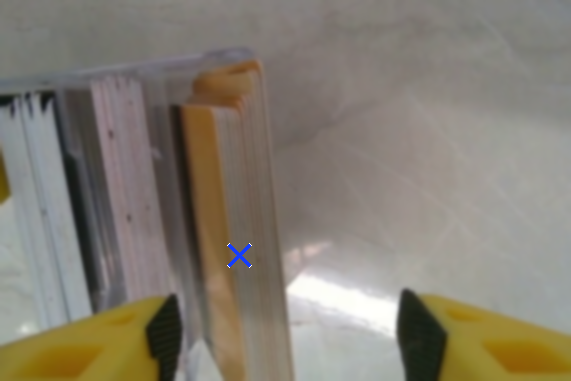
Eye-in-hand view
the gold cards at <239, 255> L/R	Left
